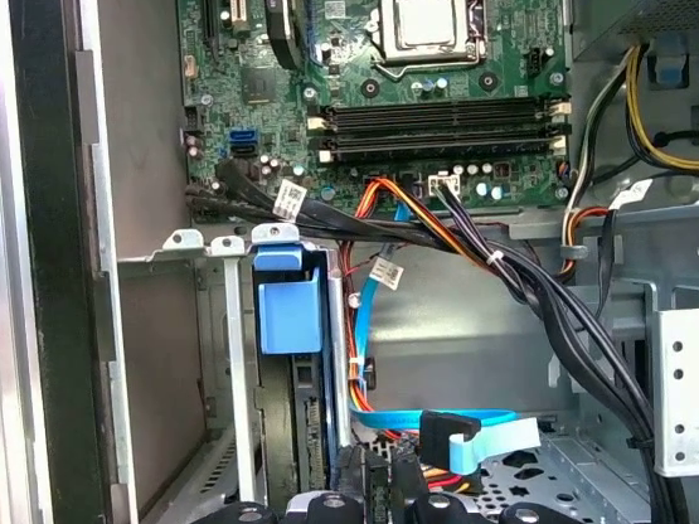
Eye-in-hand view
From the viewpoint of this photo, point (578,137) is three hundred twenty-six millimetres away.
Taking depth into account, the blue ribbon at (494,442) and point (443,437) are thirteen millimetres apart.
The camera is separated from the blue ribbon at (494,442) by one hundred thirty millimetres.
Point (450,515) is at a depth of one hundred seven millimetres.
As far as I can tell, point (443,437) is one hundred thirty-two millimetres from the camera.
Relative to the camera, point (214,48) sits at a depth of three hundred sixteen millimetres.
